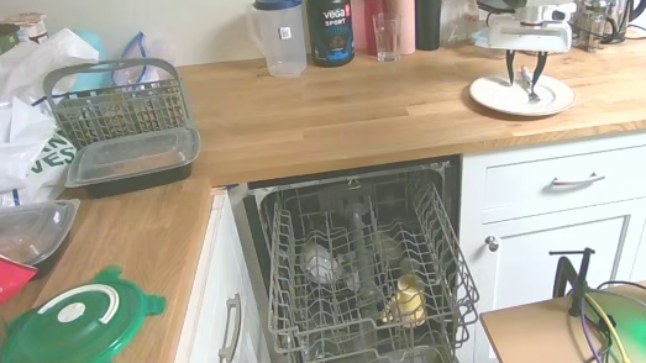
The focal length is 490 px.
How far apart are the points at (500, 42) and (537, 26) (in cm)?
9.4
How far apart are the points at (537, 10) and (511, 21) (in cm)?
6.9
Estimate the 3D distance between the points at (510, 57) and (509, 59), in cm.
0.7
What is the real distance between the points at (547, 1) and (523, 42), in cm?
16.9
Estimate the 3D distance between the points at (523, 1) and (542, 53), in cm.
22.4
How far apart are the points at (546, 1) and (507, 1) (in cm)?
8.4
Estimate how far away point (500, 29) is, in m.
1.19
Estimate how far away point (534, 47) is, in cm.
119.6
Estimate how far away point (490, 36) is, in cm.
120.3
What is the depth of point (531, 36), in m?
1.19
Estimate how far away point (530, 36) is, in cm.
118.7
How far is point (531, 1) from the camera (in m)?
1.03
